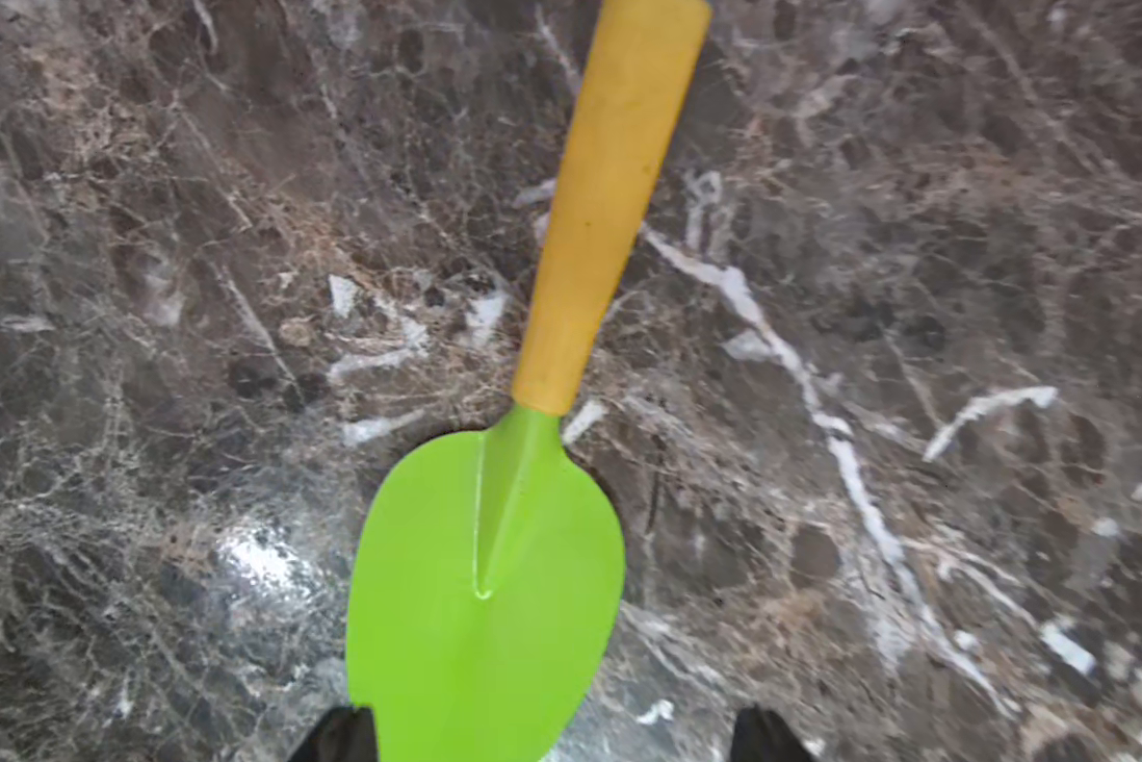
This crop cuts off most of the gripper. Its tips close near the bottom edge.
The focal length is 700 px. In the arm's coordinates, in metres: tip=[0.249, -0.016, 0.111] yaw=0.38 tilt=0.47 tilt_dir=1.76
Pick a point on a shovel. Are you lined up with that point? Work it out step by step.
Shovel: at (487, 570)
Spot straight below the gripper: (517, 544)
Error right in the image: about -0.008 m
Error up in the image: about -0.007 m
Image right, in the arm's axes = (cos(yaw), sin(yaw)) = (cos(0.38), sin(0.38)) = (0.929, 0.371)
Image up, in the arm's axes = (-sin(yaw), cos(yaw)) = (-0.371, 0.929)
Move = error right * image right + error up * image up = -0.008 * (0.929, 0.371) + (-0.007) * (-0.371, 0.929) = (-0.005, -0.009) m
New position = tip + move = (0.249, -0.016) + (-0.005, -0.009) = (0.244, -0.025) m
Length of the move = sqrt((-0.005)^2 + (-0.009)^2) = 0.010 m
Lined up (within 0.02 m)? 0.010 < 0.02, so yes
